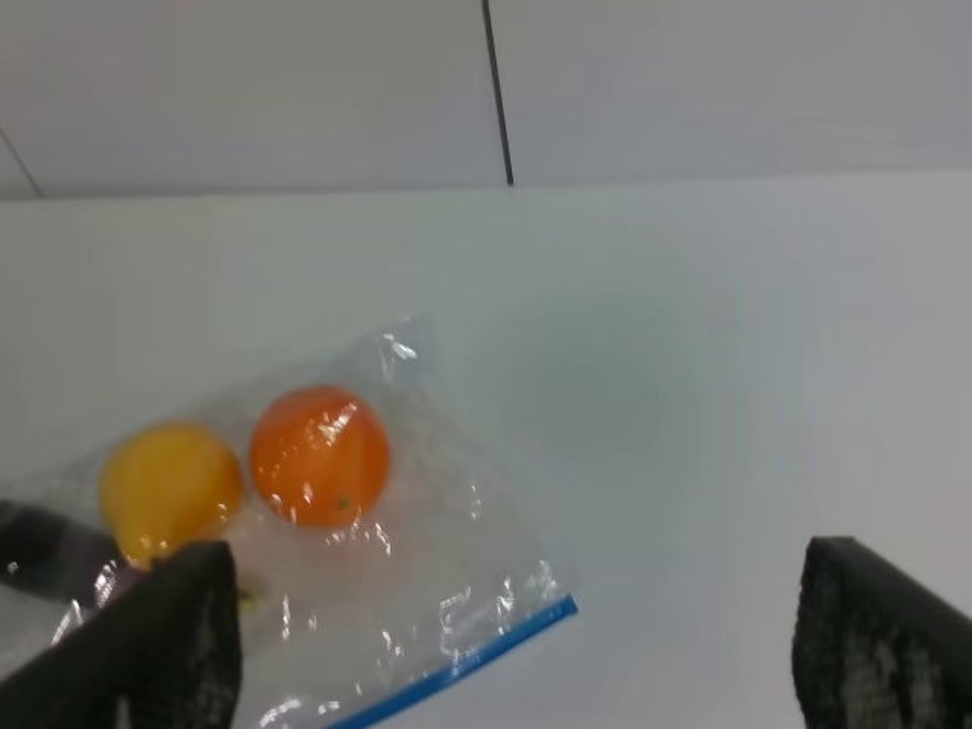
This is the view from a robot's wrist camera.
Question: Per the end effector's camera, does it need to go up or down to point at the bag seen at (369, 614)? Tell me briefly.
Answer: Go down to aim at the bag seen at (369, 614).

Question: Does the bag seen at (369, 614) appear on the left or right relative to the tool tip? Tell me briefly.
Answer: Left, judging by the image.

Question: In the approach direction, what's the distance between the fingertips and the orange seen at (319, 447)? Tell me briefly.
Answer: The orange seen at (319, 447) is 32.9 centimeters ahead.

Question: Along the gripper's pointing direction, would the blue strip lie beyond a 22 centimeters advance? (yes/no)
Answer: yes

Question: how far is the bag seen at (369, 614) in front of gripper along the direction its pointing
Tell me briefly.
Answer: 28.4 centimeters forward.

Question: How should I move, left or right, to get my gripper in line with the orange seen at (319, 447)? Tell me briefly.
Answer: The orange seen at (319, 447)? left.

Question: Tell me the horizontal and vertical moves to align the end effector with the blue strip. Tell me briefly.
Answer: Correction is 3.7 centimeters to the right and 20.6 centimeters down.

